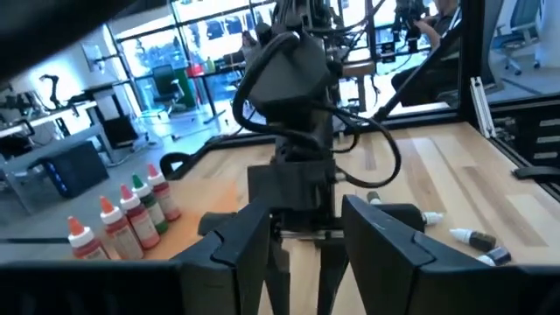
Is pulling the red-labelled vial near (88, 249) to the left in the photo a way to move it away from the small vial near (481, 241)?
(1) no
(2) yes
2
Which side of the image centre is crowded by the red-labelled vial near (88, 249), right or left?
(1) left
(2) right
1
